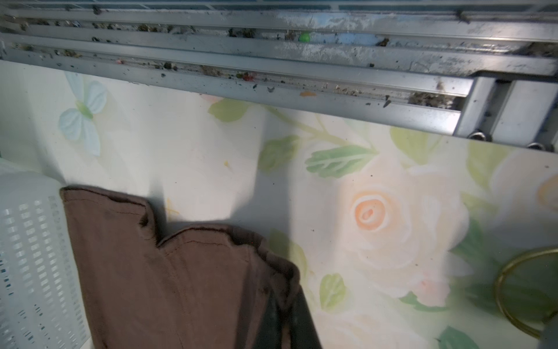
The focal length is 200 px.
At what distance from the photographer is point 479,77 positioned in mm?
121

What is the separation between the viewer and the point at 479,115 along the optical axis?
0.407ft

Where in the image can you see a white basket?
[30,256]

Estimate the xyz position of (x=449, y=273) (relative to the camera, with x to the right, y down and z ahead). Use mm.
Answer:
(113, 59, 133)

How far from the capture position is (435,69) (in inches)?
5.81

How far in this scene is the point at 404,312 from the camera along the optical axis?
150mm

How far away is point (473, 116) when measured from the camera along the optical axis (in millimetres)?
125

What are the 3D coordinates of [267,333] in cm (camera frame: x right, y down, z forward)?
(-0.5, 4.7, 6.5)

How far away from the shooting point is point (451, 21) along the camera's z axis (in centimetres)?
14.0

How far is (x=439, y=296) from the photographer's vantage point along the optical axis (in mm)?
139

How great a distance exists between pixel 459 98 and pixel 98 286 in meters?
0.46

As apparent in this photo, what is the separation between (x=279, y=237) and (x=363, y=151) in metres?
0.10

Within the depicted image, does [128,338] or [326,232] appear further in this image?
[128,338]

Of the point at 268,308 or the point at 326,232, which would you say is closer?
the point at 268,308

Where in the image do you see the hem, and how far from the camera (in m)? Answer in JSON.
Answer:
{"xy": [199, 235], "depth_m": 0.198}

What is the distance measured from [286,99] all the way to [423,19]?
11.4 centimetres

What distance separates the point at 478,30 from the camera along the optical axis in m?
0.14

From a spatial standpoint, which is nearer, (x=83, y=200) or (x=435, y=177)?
(x=435, y=177)

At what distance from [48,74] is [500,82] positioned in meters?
0.44
